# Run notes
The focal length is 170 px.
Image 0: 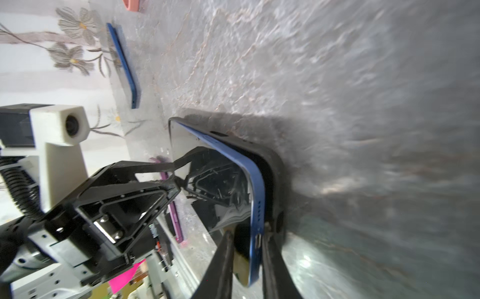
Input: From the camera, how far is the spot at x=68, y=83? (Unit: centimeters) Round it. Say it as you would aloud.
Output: Fifty-four centimetres.
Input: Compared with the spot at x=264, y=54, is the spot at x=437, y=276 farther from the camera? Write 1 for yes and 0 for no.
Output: 0
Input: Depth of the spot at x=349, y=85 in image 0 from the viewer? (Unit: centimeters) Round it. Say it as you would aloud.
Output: Six centimetres.
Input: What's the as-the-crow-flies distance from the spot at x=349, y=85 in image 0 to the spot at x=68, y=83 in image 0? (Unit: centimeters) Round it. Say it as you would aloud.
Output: Seventy-nine centimetres.
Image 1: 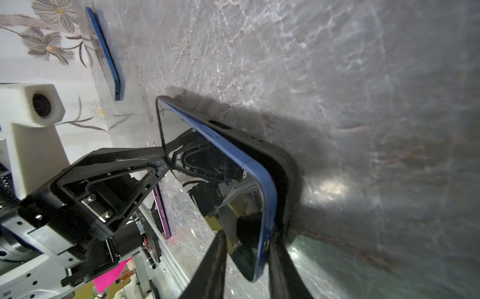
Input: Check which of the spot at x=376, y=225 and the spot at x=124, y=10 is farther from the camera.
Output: The spot at x=124, y=10.
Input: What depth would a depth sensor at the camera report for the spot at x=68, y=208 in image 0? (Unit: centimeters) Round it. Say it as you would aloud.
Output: Fifteen centimetres.
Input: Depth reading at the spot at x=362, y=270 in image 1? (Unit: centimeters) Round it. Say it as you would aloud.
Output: Seven centimetres.
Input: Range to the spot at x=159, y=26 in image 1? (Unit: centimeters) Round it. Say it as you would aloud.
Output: Fifteen centimetres.
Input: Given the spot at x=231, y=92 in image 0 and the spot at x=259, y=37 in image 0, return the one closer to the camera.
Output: The spot at x=259, y=37 in image 0.
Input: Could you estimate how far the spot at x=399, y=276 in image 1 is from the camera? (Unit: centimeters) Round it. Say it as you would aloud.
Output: Six centimetres.
